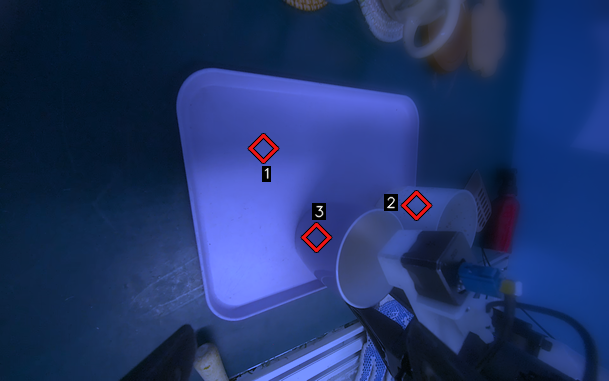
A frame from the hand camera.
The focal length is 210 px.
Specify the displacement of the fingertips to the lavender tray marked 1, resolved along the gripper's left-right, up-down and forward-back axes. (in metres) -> 0.035 m to the left, 0.042 m up and 0.159 m forward
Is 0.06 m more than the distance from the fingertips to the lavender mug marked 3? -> no
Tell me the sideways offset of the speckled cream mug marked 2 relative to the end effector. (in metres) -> 0.135 m to the right
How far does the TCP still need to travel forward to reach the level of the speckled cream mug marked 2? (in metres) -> 0.156 m
